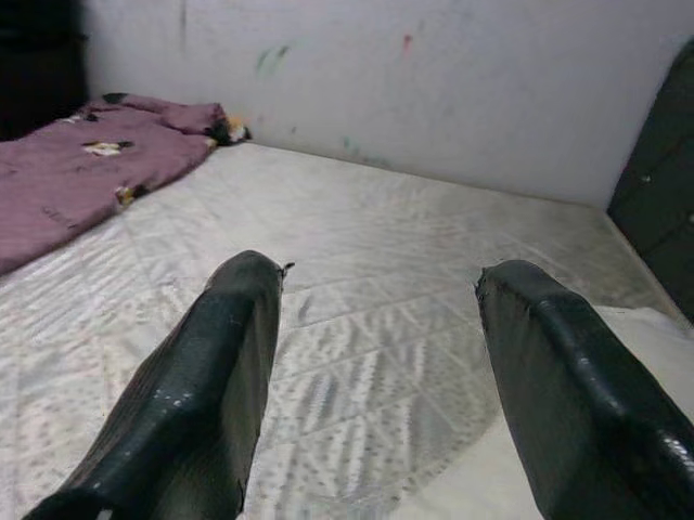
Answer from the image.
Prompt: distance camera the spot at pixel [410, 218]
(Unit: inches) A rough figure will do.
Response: About 44 inches.

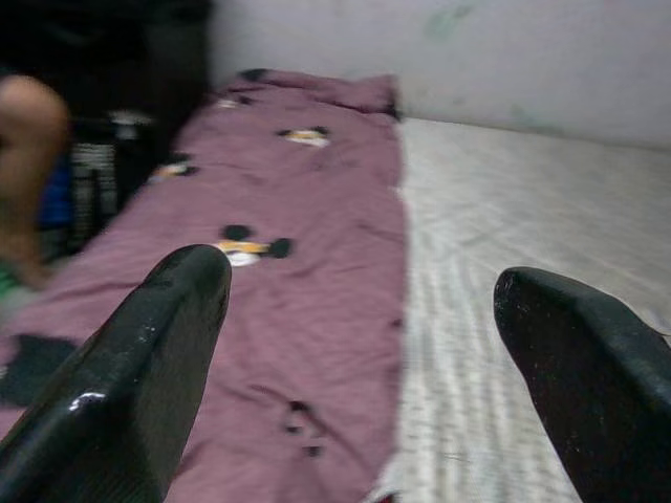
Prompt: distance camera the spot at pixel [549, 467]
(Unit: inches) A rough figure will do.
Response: About 17 inches.

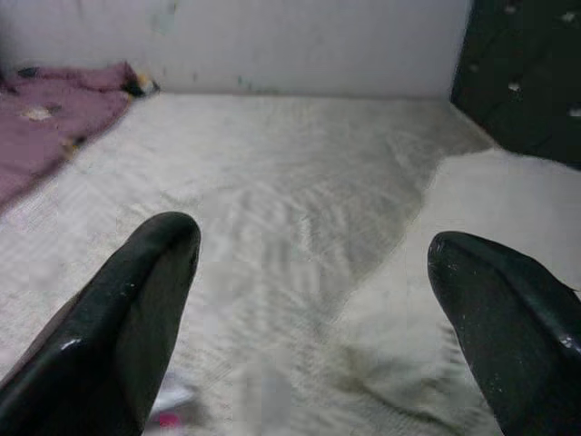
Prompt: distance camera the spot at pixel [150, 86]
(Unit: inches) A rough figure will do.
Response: About 57 inches.

